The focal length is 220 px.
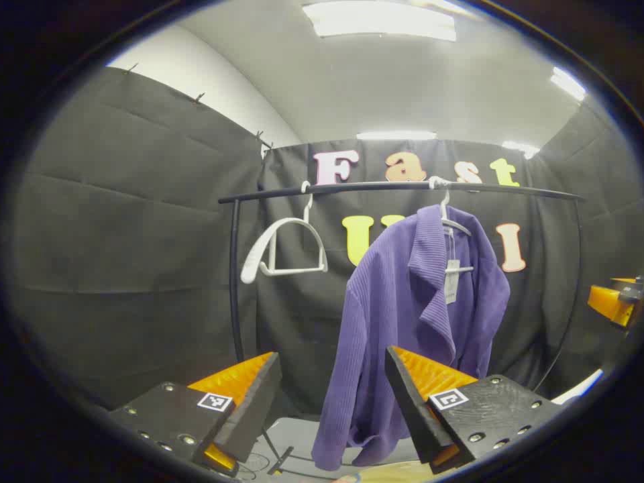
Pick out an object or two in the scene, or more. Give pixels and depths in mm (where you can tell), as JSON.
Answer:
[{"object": "black rail", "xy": [379, 186], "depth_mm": 389}, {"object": "empty hanger", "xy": [282, 247]}, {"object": "white hanger", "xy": [457, 228]}, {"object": "purple jacket", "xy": [412, 322], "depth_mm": 270}]

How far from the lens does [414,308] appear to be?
27.4 cm

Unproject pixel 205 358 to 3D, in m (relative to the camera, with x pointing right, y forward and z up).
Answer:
(-0.566, 0.774, -0.638)

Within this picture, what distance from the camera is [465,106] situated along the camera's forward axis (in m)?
1.62

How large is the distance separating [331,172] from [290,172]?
27.5 centimetres

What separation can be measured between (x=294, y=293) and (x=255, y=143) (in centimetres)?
115.4

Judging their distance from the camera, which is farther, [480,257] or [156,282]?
[156,282]

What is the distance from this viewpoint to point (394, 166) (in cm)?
110.8

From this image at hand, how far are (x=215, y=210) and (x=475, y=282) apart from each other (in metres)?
1.10

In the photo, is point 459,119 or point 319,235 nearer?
point 319,235

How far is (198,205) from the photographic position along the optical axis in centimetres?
88.2

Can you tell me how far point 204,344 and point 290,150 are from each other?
4.669ft

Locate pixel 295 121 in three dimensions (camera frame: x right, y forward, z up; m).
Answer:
(-0.410, 2.765, 2.077)

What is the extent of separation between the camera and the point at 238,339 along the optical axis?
507mm

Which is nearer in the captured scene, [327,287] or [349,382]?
[349,382]

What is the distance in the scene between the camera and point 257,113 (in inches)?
77.42

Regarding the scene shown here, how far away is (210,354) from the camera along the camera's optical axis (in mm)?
810

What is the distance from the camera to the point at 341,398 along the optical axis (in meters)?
0.21
